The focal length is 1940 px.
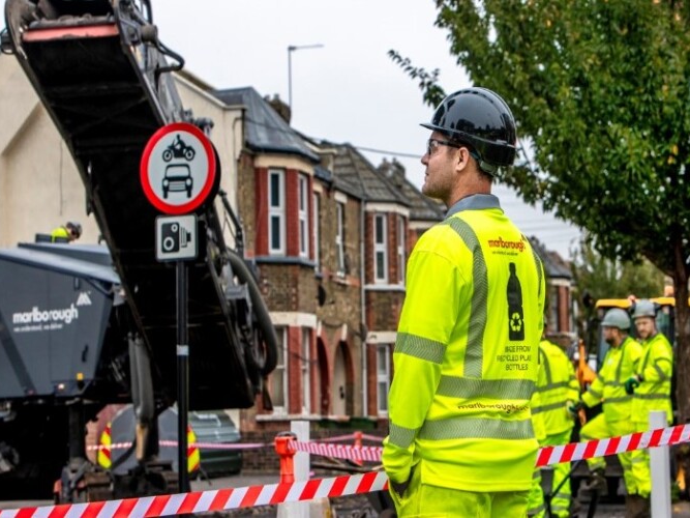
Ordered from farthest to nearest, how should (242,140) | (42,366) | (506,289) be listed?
(242,140) > (42,366) > (506,289)

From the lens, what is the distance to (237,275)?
1689 cm

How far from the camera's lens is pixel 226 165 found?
4214 centimetres

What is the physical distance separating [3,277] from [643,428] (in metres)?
6.61

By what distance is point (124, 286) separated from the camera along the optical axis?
15905 mm

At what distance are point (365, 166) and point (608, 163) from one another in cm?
3239

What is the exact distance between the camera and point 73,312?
59.7 ft

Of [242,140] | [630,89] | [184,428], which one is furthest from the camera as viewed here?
[242,140]

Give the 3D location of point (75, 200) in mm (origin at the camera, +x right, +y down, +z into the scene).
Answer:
(-6053, -1310, 43468)

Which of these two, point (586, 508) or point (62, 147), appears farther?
point (62, 147)

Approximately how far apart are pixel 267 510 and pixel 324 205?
1064 inches

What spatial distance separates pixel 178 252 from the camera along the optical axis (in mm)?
12373

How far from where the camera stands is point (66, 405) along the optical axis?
19.2m

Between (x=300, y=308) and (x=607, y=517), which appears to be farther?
(x=300, y=308)

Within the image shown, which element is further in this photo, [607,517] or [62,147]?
[62,147]

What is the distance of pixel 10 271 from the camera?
19119 millimetres

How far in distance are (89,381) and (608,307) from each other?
11817mm

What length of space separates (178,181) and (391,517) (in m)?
2.80

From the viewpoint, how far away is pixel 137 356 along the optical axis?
55.0ft

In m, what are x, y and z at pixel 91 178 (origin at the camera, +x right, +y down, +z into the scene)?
(-1.94, -0.61, 14.86)

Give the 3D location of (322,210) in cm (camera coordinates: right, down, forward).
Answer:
(-55, -117, 4722)

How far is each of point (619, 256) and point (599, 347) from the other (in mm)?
2726

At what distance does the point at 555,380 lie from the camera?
16.3 metres
